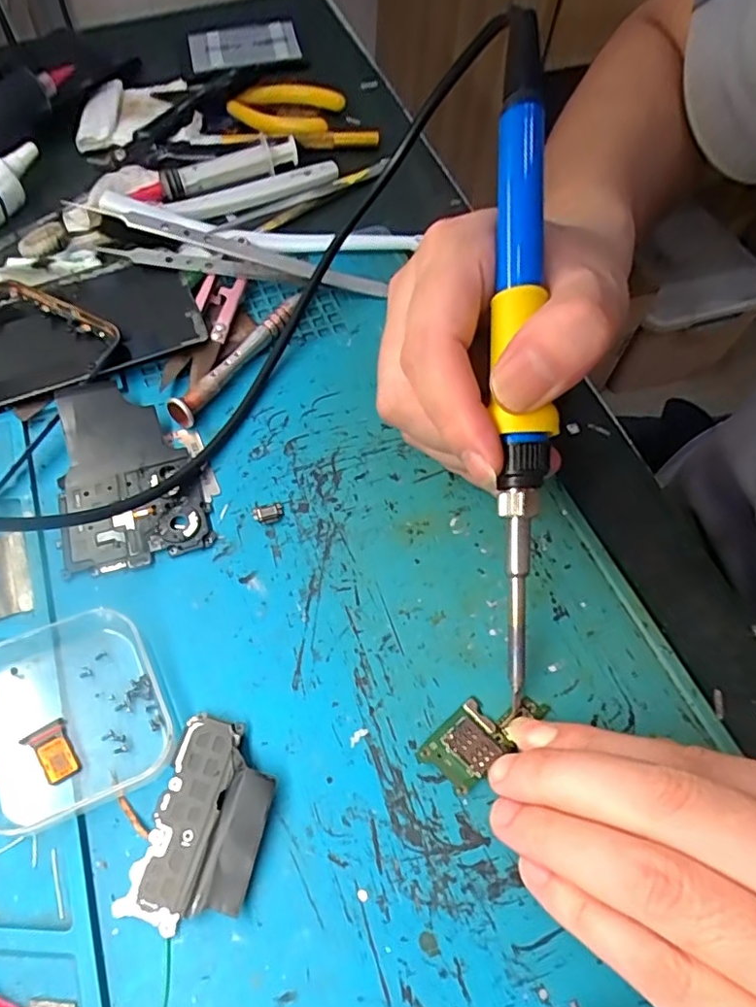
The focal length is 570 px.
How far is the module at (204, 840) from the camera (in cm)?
17.9
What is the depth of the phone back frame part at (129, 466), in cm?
24.0
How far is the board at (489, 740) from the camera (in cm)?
18.8
